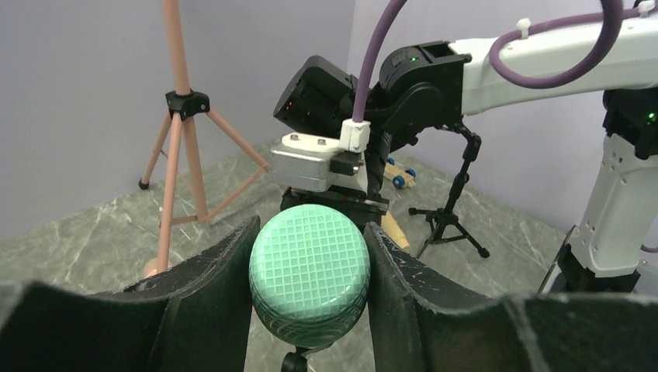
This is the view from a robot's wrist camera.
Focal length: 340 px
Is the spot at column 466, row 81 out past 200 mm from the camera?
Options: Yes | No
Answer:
Yes
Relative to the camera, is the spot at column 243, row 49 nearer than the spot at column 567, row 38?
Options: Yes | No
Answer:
No
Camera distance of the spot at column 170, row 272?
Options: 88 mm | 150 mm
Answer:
88 mm
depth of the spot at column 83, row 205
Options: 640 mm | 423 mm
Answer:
640 mm
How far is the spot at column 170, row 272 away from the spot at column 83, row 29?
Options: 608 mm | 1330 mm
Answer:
608 mm
